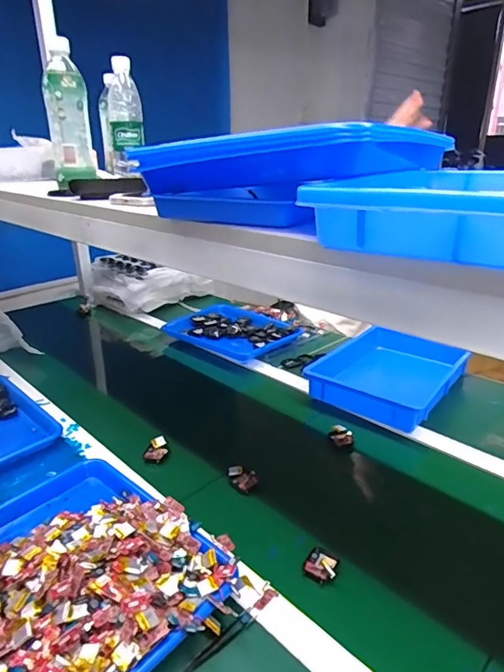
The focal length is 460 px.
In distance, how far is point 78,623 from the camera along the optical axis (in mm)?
444

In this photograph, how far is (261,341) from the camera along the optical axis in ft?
3.744

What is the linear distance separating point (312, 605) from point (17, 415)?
655 mm

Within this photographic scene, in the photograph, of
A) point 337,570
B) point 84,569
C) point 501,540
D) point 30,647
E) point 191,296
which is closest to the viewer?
point 30,647

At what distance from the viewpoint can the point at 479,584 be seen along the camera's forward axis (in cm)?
69.7

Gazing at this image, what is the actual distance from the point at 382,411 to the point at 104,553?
1.685 feet

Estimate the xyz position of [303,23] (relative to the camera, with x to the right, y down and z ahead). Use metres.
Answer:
(0.279, -1.679, 2.450)

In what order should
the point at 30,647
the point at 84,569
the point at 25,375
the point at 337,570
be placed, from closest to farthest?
1. the point at 30,647
2. the point at 84,569
3. the point at 337,570
4. the point at 25,375

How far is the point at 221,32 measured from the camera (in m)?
2.034

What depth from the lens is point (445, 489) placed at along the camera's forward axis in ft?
2.468

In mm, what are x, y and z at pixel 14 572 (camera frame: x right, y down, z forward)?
(-271, 271, 522)

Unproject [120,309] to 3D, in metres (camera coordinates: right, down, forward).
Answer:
(-0.425, -0.086, 1.470)

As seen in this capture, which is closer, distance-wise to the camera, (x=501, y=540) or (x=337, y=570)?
(x=337, y=570)

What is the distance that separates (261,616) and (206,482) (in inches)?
9.45

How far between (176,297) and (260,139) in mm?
1095

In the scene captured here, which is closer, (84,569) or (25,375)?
(84,569)

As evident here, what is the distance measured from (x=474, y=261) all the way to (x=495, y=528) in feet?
1.959

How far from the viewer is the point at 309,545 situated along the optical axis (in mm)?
592

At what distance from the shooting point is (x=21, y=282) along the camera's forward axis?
209.9 centimetres

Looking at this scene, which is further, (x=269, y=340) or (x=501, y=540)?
(x=269, y=340)

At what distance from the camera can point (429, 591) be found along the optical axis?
0.728m

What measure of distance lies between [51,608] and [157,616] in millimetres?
107

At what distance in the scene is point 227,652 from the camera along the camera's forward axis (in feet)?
1.544
